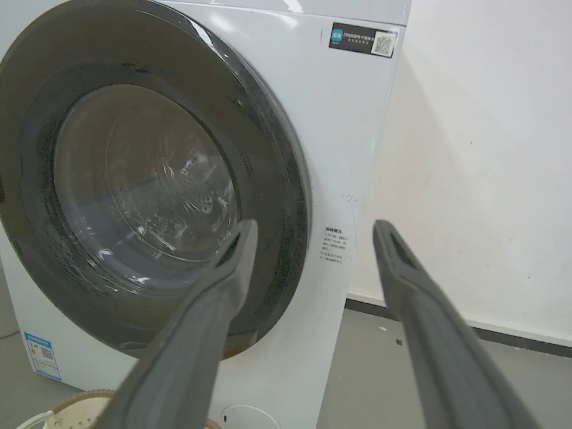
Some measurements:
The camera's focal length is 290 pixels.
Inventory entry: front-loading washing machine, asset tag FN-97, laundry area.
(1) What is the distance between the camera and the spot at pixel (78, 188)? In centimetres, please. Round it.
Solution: 48cm
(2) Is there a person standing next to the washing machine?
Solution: No, nobody is visible.
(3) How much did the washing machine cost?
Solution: Can't tell from the photo.
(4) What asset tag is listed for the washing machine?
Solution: FN-97
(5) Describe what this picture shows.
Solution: Two gray gripper fingers reach toward a white front-loading washing machine with a dark round door, standing on a gray floor beside a pale wall.
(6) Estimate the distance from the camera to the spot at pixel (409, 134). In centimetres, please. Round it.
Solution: 77cm
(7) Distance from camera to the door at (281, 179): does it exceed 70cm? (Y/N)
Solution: N
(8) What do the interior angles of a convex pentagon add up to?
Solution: The interior angles of a convex pentagon add up to 540 degrees.
